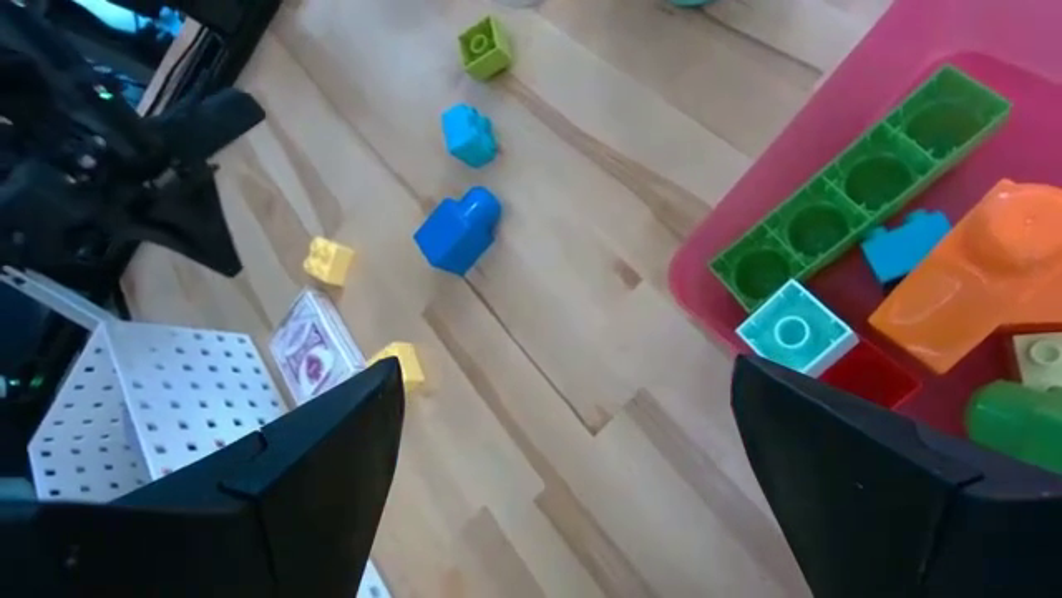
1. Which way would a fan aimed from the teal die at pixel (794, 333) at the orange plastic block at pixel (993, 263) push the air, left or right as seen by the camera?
right
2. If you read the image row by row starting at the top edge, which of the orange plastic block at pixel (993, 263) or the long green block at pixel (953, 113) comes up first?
the long green block
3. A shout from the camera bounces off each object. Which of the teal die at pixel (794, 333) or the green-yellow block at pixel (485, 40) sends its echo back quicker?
the teal die
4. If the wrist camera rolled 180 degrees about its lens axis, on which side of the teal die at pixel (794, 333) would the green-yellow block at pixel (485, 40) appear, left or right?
right
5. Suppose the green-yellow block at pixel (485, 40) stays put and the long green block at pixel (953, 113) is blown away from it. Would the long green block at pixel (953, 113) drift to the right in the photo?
yes
